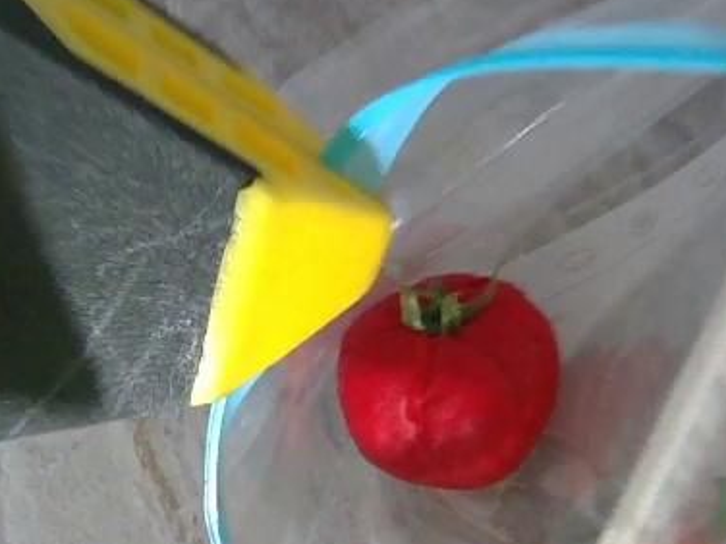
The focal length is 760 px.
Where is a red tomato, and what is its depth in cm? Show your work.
Location: (450, 365)
Opposite edges: (338, 381), (557, 381)
Apparent size = 557 - 338 = 219 px
True size ≈ 7.0 cm
Distance = focal length * true size / apparent size = 760 * 7.0 / 219 = 24.3 cm
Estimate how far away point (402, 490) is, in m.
0.302
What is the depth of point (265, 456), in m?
0.336
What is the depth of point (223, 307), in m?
0.098
